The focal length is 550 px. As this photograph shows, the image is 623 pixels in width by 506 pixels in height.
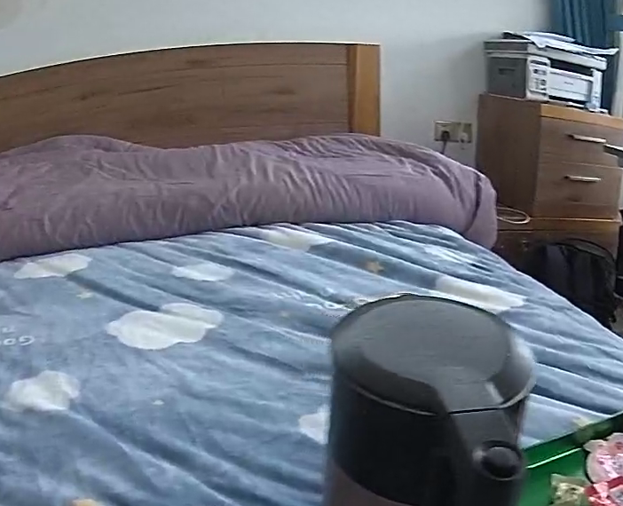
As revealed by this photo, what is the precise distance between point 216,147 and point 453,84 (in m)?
1.07

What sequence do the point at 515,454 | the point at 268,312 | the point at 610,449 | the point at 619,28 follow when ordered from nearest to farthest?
the point at 515,454 < the point at 610,449 < the point at 268,312 < the point at 619,28

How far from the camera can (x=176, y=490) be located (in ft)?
1.57

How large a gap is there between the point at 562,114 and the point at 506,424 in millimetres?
1837

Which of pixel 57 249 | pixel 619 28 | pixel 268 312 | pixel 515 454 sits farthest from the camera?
pixel 619 28

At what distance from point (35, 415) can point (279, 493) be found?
335 mm

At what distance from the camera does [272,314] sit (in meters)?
0.86

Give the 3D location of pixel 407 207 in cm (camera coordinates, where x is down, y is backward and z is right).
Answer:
(-12.4, -140.3, 24.7)

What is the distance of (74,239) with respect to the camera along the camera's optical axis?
3.958 ft

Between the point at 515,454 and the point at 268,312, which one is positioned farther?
the point at 268,312

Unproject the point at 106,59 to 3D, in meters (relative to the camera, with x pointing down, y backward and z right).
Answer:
(-0.679, -1.665, -0.655)

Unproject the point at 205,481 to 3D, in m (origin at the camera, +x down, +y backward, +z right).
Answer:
(0.224, -0.499, -0.105)

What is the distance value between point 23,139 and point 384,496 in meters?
1.77

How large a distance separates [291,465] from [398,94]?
1757 mm

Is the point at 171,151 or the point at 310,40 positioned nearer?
the point at 171,151

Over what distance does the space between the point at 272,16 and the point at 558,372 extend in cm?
158.2

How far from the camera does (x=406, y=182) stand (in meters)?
1.43

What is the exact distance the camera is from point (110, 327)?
32.81 inches

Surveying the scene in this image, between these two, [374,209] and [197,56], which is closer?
[374,209]

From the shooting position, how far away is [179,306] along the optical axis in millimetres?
887

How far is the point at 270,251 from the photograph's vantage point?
114.7 cm

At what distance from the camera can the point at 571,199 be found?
189.8 cm

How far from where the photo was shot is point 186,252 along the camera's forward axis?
3.831ft
